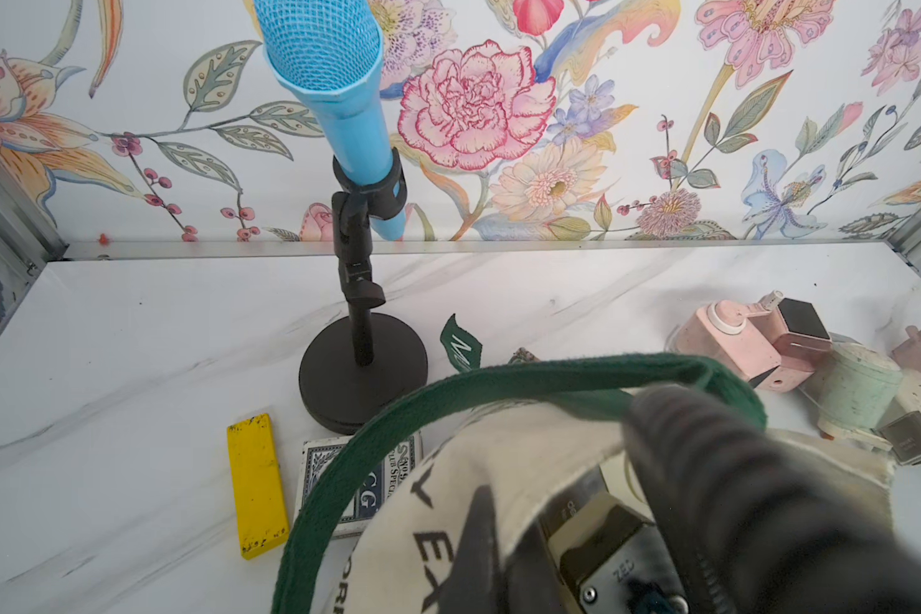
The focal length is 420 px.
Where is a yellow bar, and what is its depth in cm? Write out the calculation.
Position in the image: (255, 481)
Opposite edges: (247, 418), (267, 551)
Apparent size = sqrt((267 - 247)**2 + (551 - 418)**2) = 134 px
Physical size ~ 9.2 cm
Distance = focal length * physical size / apparent size = 420 * 9.2 / 134 = 28.8 cm
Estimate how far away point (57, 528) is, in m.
0.281
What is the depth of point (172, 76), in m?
0.354
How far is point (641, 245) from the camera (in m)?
0.582
